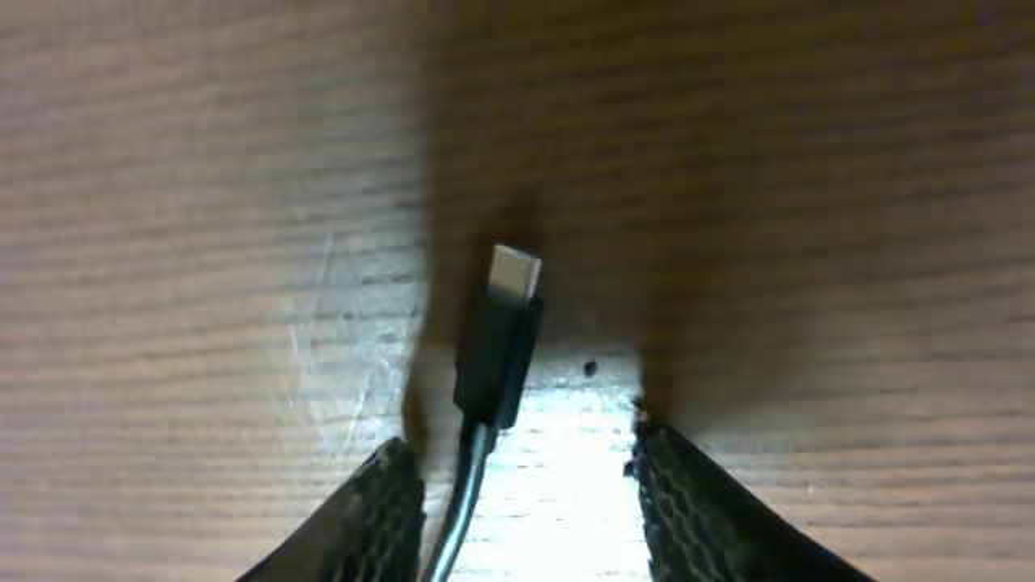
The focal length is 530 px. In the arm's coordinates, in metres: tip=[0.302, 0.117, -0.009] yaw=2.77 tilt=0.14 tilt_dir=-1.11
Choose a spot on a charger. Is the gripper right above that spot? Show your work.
Charger: pixel (497, 350)
Going straight down, the gripper lands at: (512, 472)
Error right in the image ~ -0.002 m
Error up in the image ~ 0.027 m
Image right, in the arm's axes = (cos(yaw), sin(yaw)) = (cos(2.77), sin(2.77)) = (-0.932, 0.363)
Image up, in the arm's axes = (-sin(yaw), cos(yaw)) = (-0.363, -0.932)
Move = error right * image right + error up * image up = -0.002 * (-0.932, 0.363) + 0.027 * (-0.363, -0.932) = (-0.008, -0.026) m
Goal = tip + move = (0.302, 0.117) + (-0.008, -0.026) = (0.294, 0.091) m
Distance to move = sqrt((-0.008)**2 + (-0.026)**2) = 0.027 m
Lined up (within 0.02 m)? 0.027 >= 0.02, so no
